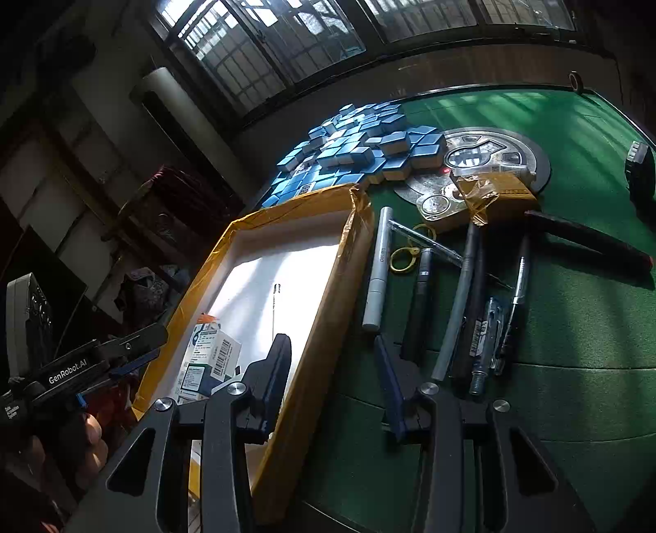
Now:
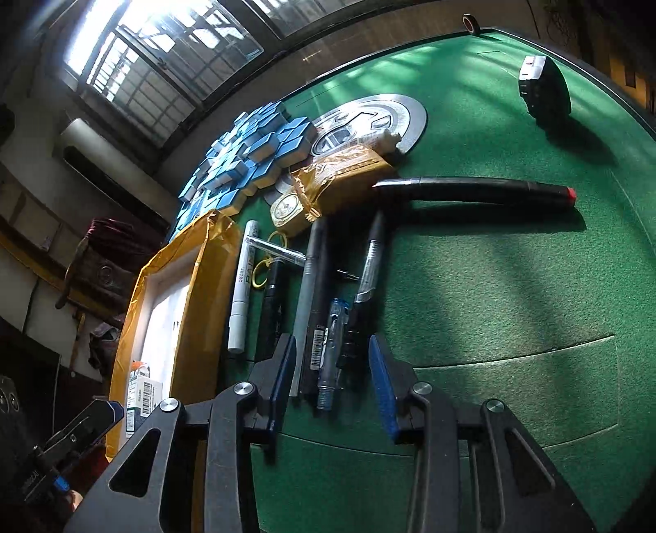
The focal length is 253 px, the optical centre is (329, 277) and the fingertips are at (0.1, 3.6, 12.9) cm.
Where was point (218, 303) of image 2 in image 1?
[348, 277]
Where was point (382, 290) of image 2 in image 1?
[528, 299]
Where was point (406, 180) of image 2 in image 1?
[549, 216]
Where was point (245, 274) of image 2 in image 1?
[386, 255]
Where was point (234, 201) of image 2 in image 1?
[360, 183]
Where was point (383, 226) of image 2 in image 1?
[528, 248]
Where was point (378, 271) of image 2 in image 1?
[526, 283]
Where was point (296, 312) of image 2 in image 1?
[453, 303]
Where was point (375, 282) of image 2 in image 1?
[525, 291]
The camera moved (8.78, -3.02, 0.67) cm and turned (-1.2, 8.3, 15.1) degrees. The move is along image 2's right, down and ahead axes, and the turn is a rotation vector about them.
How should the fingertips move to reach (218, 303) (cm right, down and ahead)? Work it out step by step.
In image 1: (348, 277)
Lens distortion: too large to triangulate
Depth by eye ≈ 20.6 cm
Right of the camera ≈ -9.7 cm
Down from the camera ≈ 2.3 cm
Offset = (right, down, depth) - fingertips = (-9.7, 2.3, 20.6) - (0.1, 3.6, 12.9) = (-9.8, -1.3, 7.7) cm
Would closing now pinch that exact spot? no
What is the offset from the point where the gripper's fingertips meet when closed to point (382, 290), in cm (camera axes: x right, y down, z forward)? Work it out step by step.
In image 1: (528, 299)
Lens distortion: too large to triangulate
Depth by eye ≈ 15.6 cm
Right of the camera = (x - centre x) * depth / focal length = (382 - 329) * 15.6 / 253 = 3.3 cm
Down from the camera = (y - centre y) * depth / focal length = (290 - 277) * 15.6 / 253 = 0.8 cm
Offset = (right, down, depth) - fingertips = (3.3, 0.8, 15.6) - (0.1, 3.6, 12.9) = (3.2, -2.8, 2.7) cm
Would closing now pinch that exact spot? no
